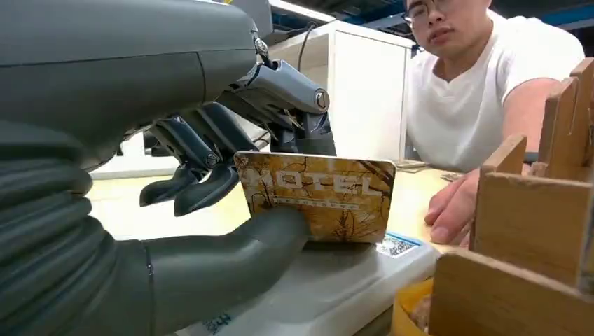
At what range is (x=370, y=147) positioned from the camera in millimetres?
543

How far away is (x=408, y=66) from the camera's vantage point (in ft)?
1.88
